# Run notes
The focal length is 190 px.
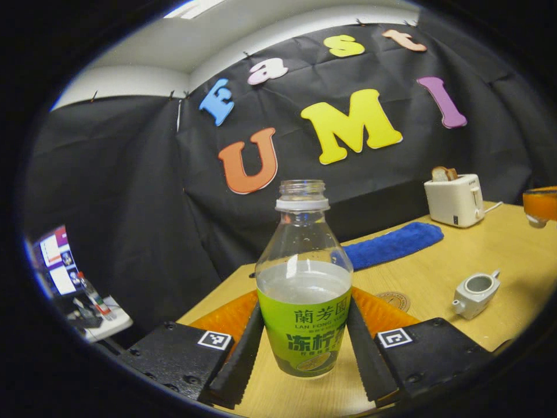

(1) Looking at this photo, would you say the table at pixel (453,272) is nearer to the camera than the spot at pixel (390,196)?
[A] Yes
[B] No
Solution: [A] Yes
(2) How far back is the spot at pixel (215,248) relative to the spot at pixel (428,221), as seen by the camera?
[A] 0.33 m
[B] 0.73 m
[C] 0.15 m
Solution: [A] 0.33 m
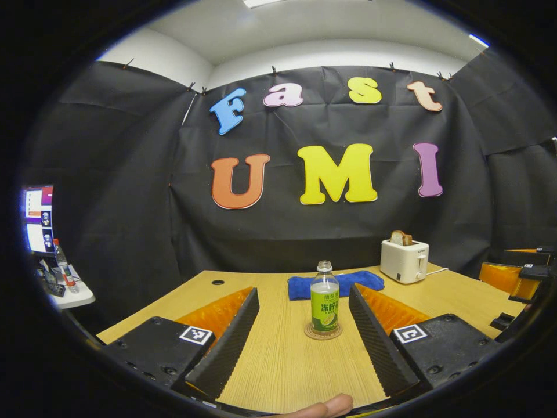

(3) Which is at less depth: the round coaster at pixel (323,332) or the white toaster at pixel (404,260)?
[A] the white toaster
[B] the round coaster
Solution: [B] the round coaster
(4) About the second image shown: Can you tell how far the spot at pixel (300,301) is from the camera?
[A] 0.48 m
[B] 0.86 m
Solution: [A] 0.48 m
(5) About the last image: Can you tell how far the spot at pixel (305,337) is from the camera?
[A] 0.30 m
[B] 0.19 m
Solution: [A] 0.30 m
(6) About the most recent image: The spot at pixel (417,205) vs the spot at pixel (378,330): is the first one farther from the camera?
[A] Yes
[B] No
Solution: [A] Yes
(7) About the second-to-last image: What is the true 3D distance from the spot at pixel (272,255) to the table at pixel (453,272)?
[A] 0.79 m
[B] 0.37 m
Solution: [B] 0.37 m
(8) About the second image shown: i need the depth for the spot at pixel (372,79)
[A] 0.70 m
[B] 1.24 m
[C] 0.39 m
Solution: [A] 0.70 m
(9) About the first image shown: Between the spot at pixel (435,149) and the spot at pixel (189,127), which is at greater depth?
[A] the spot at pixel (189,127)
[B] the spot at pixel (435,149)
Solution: [A] the spot at pixel (189,127)
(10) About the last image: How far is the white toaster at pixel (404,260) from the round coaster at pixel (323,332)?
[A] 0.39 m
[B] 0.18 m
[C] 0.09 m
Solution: [A] 0.39 m
